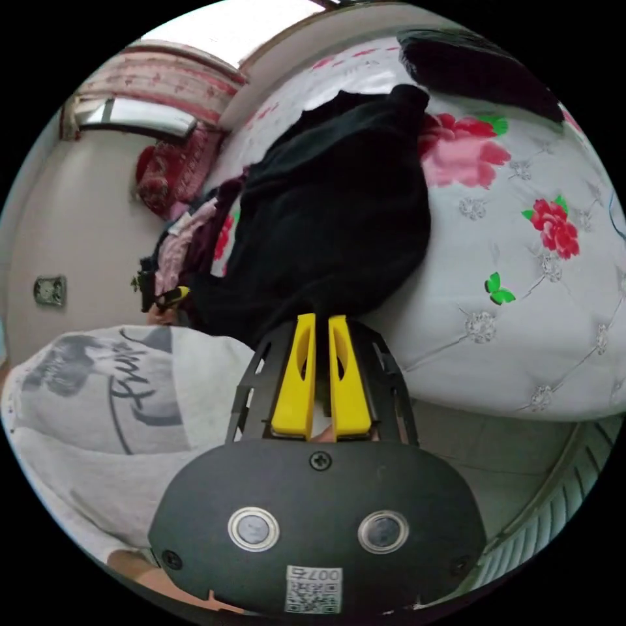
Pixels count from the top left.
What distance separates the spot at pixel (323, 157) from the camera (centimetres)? Approximately 27.5cm.
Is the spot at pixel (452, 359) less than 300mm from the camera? Yes.
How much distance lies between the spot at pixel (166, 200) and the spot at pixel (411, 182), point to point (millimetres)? Approximately 2291mm.
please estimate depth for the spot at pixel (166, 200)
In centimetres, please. Approximately 132.4cm.
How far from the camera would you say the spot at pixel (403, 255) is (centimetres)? Approximately 23.0cm.
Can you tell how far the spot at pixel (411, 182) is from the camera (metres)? Approximately 0.213m.
